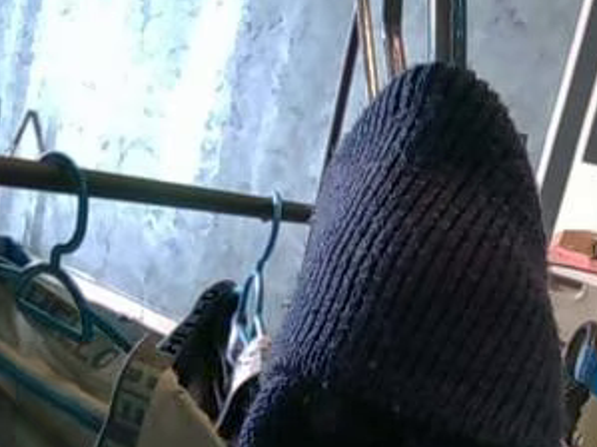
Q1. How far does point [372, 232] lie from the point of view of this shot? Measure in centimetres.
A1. 7.3 centimetres.

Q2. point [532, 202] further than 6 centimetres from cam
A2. Yes.

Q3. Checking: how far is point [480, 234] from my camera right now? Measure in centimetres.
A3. 7.1 centimetres.

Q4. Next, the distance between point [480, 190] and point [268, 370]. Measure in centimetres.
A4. 2.6 centimetres.

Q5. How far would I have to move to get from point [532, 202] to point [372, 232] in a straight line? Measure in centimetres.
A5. 1.7 centimetres.

